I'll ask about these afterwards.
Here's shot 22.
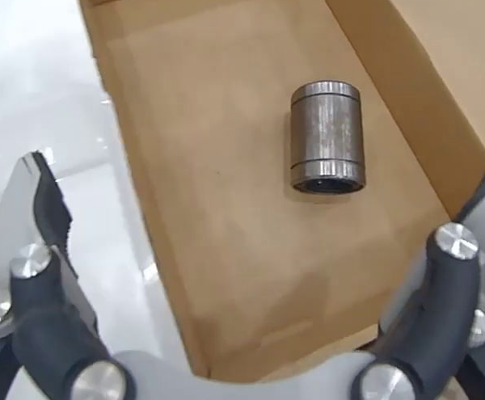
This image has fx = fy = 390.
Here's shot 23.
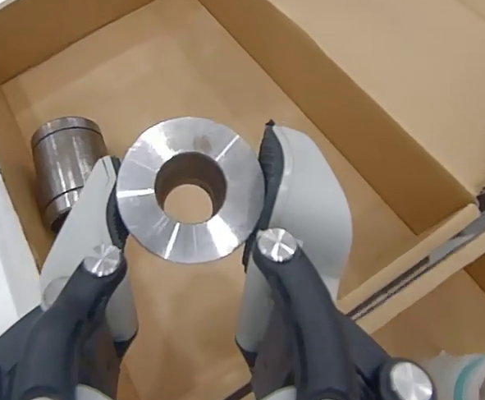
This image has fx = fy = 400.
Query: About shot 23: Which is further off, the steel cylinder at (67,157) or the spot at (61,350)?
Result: The steel cylinder at (67,157).
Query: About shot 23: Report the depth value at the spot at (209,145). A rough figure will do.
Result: Approx. 11 centimetres.
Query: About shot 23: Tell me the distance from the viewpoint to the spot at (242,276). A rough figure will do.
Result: Approx. 27 centimetres.
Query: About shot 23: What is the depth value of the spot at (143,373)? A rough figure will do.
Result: Approx. 25 centimetres.
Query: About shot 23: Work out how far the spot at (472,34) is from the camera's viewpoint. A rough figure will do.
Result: Approx. 32 centimetres.
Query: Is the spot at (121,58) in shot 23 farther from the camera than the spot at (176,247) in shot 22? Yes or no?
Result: Yes.
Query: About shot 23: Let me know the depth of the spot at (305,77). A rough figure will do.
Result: Approx. 28 centimetres.
